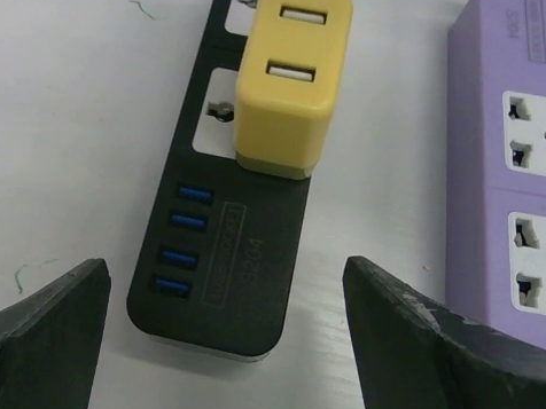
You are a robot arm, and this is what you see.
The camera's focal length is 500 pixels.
Answer false or true: the yellow plug is to the left of the purple power strip @ (x=541, y=158).
true
Turn this picture upside down. Is the purple power strip @ (x=541, y=158) then on the right or left of the yellow plug?
left
